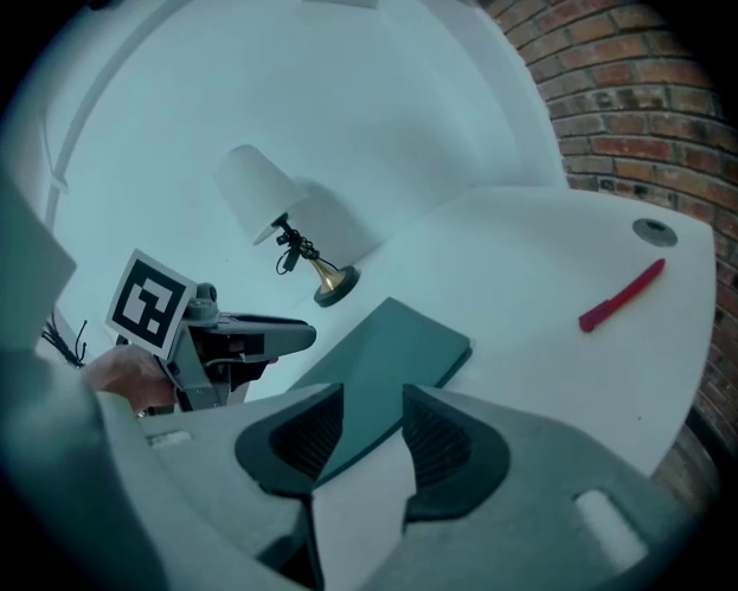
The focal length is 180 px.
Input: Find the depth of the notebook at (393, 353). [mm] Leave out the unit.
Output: 199
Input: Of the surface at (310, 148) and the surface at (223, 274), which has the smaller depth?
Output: surface at (310, 148)
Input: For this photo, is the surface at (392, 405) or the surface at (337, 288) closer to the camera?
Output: surface at (392, 405)
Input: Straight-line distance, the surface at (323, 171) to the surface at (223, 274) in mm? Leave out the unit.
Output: 446
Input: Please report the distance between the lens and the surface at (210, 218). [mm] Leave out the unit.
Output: 405
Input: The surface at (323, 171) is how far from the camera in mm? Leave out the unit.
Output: 421
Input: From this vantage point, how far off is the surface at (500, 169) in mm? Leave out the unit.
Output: 422
